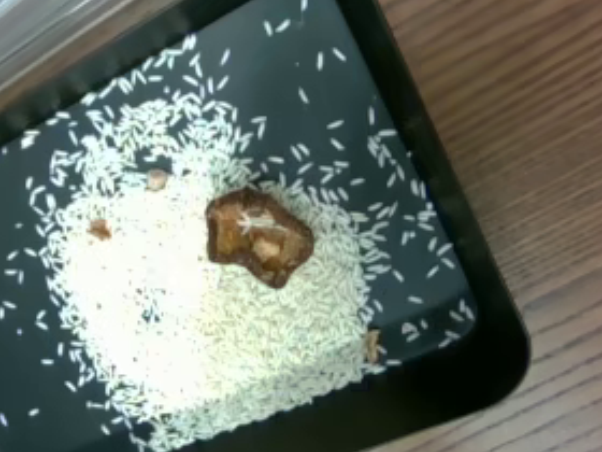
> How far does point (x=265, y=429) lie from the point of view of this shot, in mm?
~325 mm
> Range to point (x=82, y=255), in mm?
~306 mm
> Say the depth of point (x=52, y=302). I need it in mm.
~312 mm
